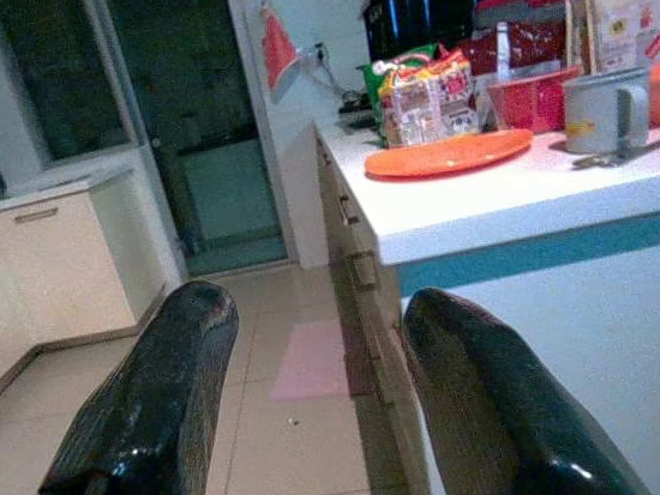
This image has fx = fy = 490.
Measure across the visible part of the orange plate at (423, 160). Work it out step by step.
Actual span ≈ 21.3 cm
Edges: (366, 172), (531, 140)
Apparent span = √((531 - 366)² + (172 - 140)²) = 168 px
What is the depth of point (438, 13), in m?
0.906
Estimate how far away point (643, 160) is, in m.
0.480
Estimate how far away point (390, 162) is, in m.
0.713
